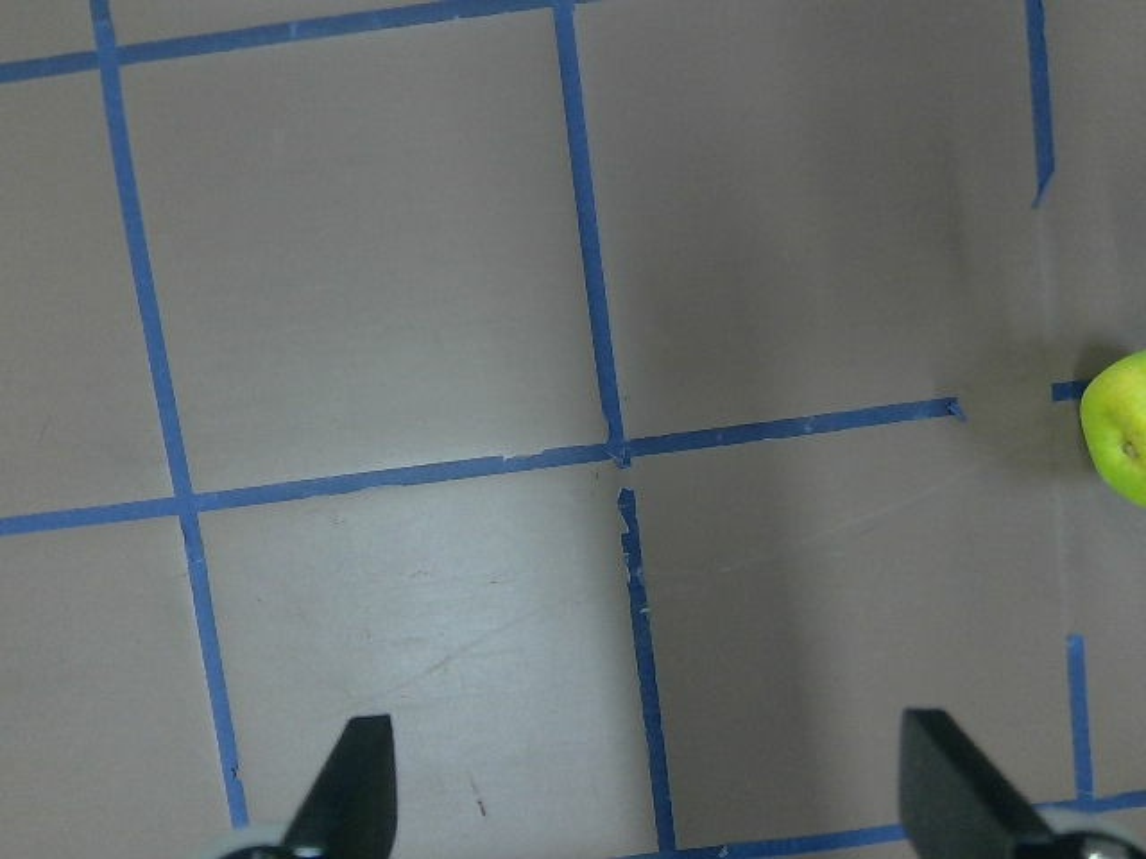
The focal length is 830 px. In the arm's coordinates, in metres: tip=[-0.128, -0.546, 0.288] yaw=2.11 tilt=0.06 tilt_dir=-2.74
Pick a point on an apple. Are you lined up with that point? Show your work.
Apple: pixel (1112, 410)
Spot straight below the gripper: (601, 506)
Gap right in the picture ~ 0.255 m
Gap up in the picture ~ 0.049 m
Picture right, in the arm's axes = (cos(yaw), sin(yaw)) = (cos(2.11), sin(2.11)) = (-0.513, 0.858)
Picture up, in the arm's axes = (-sin(yaw), cos(yaw)) = (-0.858, -0.513)
Move = gap right * picture right + gap up * picture up = 0.255 * (-0.513, 0.858) + 0.049 * (-0.858, -0.513) = (-0.173, 0.194) m
Target = tip + move = (-0.128, -0.546) + (-0.173, 0.194) = (-0.301, -0.352) m
Length of the move = sqrt((-0.173)**2 + 0.194**2) = 0.260 m
Lined up (within 0.02 m)? 0.260 >= 0.02, so no
